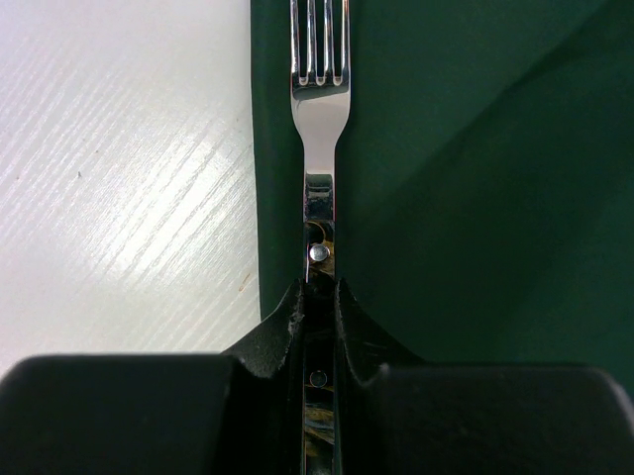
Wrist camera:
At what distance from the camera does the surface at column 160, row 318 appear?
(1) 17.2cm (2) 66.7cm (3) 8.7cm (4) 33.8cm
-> (1) 17.2cm
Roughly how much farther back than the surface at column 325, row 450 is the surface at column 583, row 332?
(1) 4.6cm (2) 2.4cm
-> (1) 4.6cm
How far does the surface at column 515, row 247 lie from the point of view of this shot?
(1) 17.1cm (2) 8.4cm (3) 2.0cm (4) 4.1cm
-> (1) 17.1cm
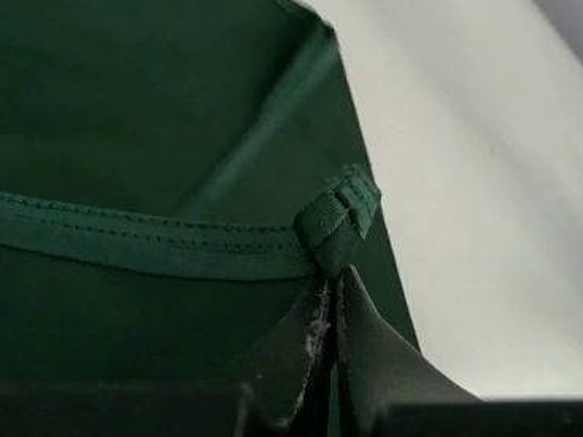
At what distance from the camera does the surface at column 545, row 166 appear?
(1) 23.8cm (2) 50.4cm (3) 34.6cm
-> (2) 50.4cm
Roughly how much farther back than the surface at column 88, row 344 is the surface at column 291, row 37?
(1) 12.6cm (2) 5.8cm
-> (1) 12.6cm
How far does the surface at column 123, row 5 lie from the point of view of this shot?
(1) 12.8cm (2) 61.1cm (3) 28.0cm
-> (3) 28.0cm
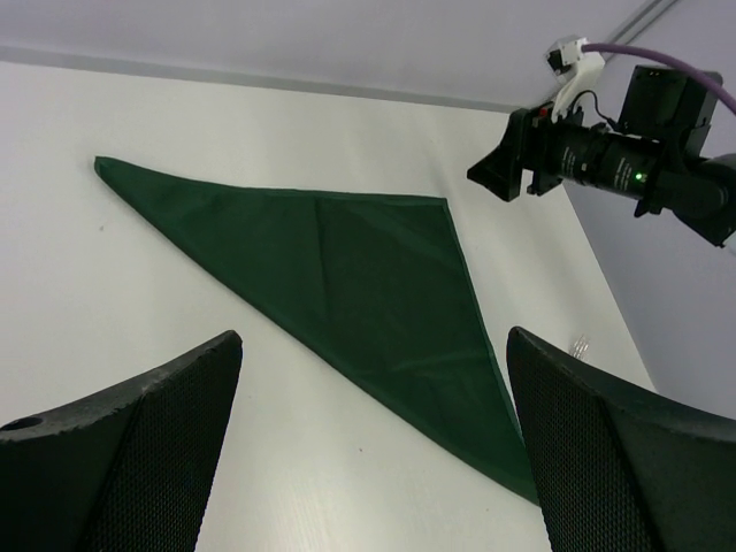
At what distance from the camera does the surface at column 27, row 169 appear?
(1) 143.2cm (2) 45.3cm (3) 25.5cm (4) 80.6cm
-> (2) 45.3cm
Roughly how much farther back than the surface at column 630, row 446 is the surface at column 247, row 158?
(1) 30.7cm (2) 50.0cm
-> (2) 50.0cm
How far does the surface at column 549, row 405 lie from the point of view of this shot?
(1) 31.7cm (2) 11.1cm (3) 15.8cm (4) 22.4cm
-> (2) 11.1cm
